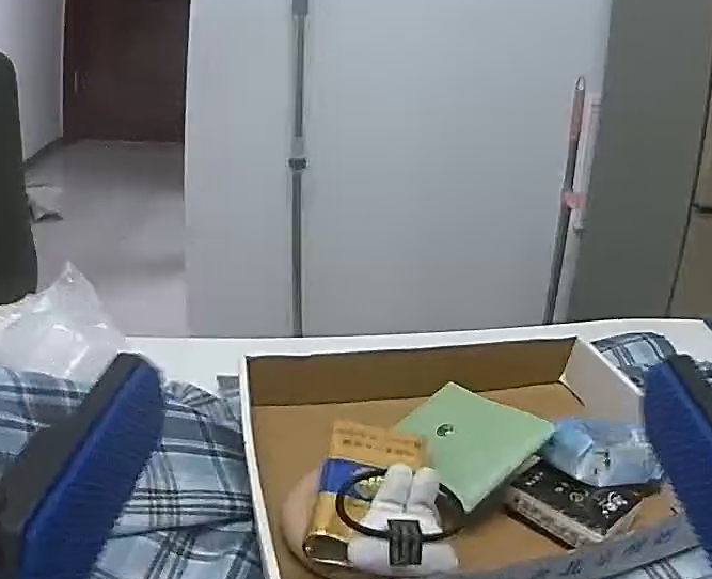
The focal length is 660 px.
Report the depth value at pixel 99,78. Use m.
3.734 meters
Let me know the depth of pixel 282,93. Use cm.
136.6 centimeters
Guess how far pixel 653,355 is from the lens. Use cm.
52.3 centimeters
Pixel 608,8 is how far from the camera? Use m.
1.342 meters
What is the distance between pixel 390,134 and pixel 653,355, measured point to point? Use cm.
100.3 centimeters
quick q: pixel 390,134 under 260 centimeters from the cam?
yes
